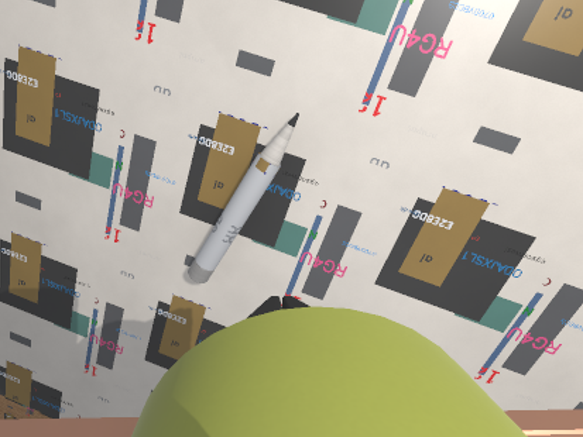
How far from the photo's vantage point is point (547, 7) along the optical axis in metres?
0.204

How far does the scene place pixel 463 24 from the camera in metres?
0.208

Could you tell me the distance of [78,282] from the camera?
29.1 centimetres

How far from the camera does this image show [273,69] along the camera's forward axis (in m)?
0.222

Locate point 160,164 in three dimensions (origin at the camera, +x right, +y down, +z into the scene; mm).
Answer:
(-99, -41, 249)

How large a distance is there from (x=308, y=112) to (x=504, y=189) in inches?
5.22

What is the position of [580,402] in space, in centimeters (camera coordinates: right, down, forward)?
(20.8, 13.5, 28.5)

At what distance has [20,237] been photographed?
28.1 centimetres

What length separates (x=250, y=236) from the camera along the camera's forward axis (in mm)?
262

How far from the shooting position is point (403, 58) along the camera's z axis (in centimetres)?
21.6

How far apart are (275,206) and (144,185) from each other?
4.04 inches

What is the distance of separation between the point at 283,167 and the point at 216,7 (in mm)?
109

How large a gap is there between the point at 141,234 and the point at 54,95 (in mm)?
122

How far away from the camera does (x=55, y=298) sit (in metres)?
0.300
